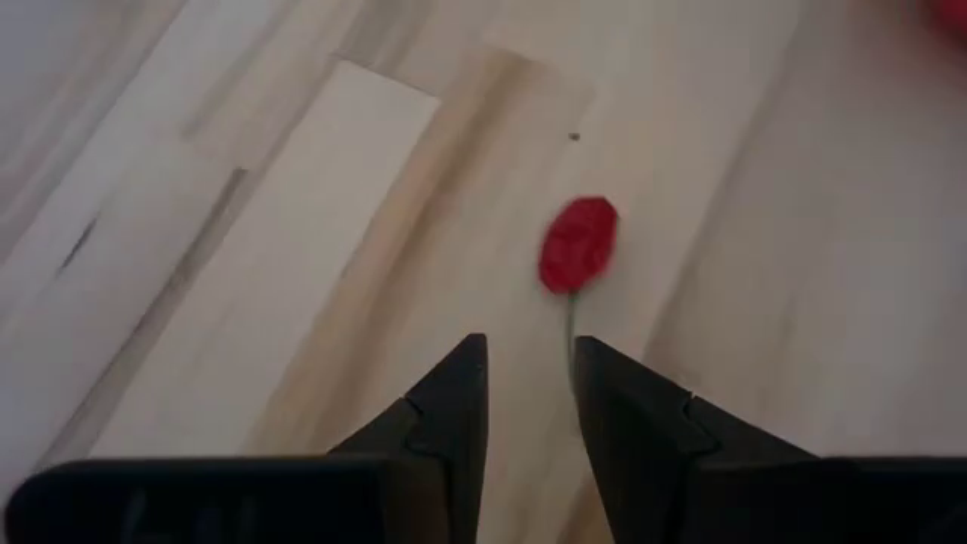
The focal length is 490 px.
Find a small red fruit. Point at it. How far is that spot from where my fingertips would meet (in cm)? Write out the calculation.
Where the fingertips would meet: pixel (532, 362), depth ≈ 11.0 cm
Small red fruit: pixel (579, 241), depth ≈ 14.7 cm
Forward = object depth - fingertip depth = 14.7 - 11.0 = 3.7 cm
Right of the fingertips ≈ 1.8 cm
Down from the fingertips ≈ -3.0 cm
Distance = √(forward² + right² + down²) = √(3.7² + 1.8² + (-3.0)²) = 5.1 cm
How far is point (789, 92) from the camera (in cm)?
15.8
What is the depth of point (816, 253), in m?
0.146
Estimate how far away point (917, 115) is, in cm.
15.2
